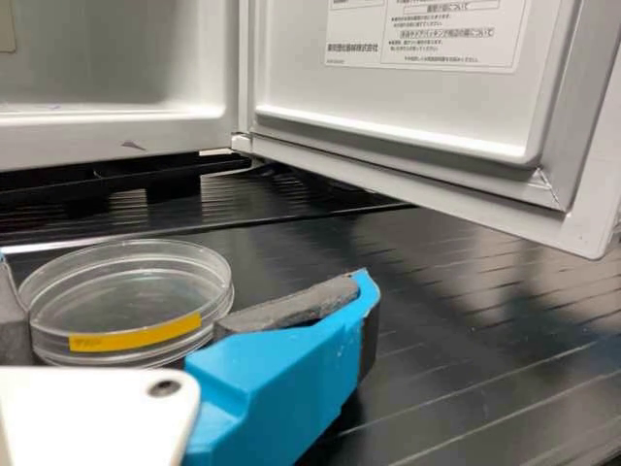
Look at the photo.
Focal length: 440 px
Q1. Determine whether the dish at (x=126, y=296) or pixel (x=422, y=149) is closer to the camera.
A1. Pretty sure it's the dish at (x=126, y=296).

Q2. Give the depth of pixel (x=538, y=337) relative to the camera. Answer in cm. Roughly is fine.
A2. It's about 21 cm away.

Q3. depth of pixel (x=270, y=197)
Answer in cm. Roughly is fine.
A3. Maybe 42 cm.

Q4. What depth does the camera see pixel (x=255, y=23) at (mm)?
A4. I'd say 384 mm.

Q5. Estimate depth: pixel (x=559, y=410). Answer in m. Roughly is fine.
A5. About 0.17 m.

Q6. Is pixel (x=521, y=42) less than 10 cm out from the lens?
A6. No.

